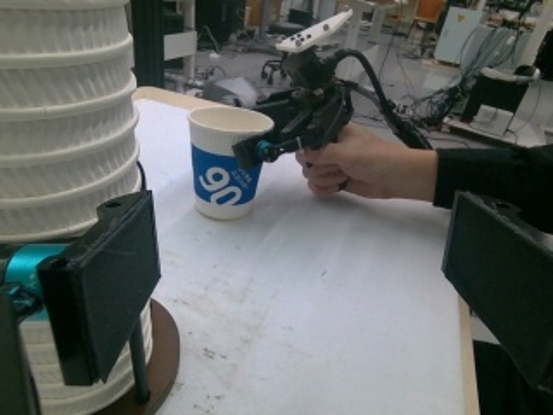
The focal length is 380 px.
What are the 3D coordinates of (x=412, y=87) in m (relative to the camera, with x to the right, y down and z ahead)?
(1.175, -1.043, 3.264)

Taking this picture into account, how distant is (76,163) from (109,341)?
72mm

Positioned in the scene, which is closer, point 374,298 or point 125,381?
point 125,381

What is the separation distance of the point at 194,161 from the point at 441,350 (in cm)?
25.6

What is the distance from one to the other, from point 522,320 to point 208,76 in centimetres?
301.7

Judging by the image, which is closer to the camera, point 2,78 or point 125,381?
point 2,78

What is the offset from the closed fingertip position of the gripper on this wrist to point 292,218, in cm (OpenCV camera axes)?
(0.9, 0.6, 28.1)

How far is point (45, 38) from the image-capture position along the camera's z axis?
0.10 metres

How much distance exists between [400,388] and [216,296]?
0.466ft

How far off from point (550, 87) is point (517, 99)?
1753mm

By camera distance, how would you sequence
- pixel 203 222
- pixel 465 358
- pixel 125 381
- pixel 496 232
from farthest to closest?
1. pixel 203 222
2. pixel 465 358
3. pixel 125 381
4. pixel 496 232

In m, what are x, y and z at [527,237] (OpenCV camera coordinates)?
(0.048, 0.006, 0.072)

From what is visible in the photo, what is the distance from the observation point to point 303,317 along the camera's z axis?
0.28m

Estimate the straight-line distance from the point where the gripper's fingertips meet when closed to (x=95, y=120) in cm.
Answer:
7.7

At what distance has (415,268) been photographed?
1.155 ft

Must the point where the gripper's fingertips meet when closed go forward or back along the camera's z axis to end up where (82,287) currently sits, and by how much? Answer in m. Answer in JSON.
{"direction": "back", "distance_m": 0.048}

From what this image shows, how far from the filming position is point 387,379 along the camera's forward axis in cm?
24.8

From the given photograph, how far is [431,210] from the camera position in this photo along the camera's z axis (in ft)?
1.48

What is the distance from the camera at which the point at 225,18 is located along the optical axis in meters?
3.65

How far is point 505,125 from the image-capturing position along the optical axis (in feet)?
7.96

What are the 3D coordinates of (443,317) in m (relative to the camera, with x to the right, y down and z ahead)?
(0.134, 0.088, 0.304)

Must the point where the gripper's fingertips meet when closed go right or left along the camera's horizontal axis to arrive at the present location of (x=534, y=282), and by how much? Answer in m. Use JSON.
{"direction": "right", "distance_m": 0.040}

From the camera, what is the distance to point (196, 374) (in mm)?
231

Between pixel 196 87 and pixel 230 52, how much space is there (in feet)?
4.58

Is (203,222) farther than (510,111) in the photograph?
No

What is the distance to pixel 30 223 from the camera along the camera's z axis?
123 millimetres

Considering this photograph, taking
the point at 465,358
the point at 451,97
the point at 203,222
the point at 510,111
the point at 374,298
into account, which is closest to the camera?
the point at 465,358
